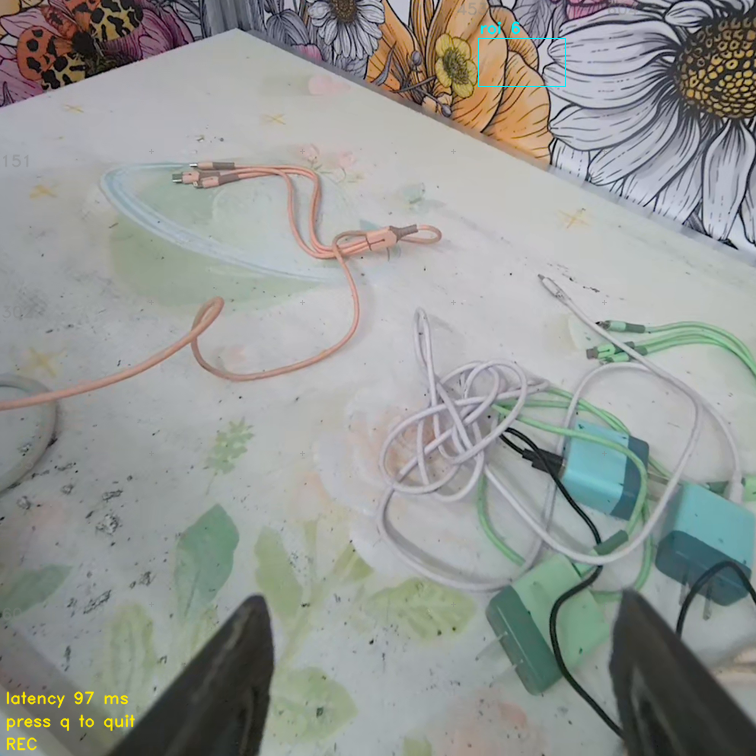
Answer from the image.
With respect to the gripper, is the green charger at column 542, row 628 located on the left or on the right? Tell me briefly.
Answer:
Right, I think.
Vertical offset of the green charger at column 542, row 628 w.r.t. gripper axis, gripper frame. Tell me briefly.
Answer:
I'd say 13.3 cm down.
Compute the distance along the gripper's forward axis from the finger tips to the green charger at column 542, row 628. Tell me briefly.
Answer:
Something like 9.0 cm.
